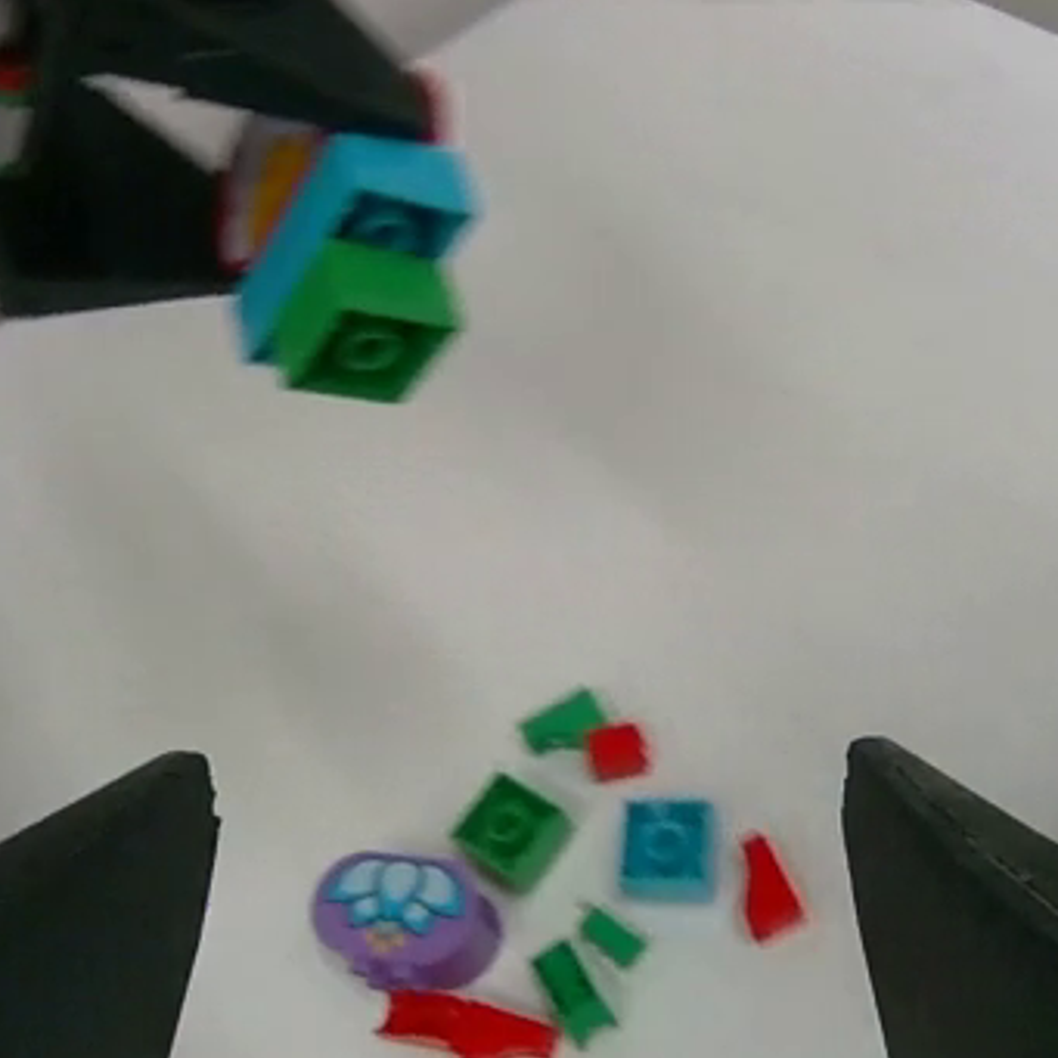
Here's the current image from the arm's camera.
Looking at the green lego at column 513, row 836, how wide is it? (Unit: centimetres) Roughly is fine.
Approximately 4 centimetres
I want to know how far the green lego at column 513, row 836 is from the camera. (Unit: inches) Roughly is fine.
Approximately 18 inches
